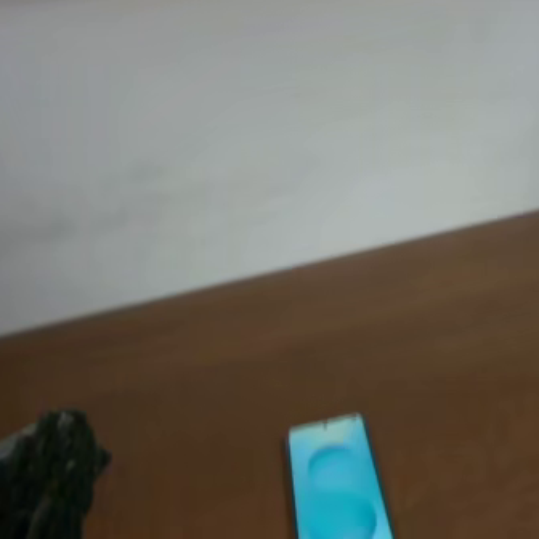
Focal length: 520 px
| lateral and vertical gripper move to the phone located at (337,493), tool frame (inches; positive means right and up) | [-0.2, -10.9] |
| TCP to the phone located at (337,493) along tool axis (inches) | 8.3 |
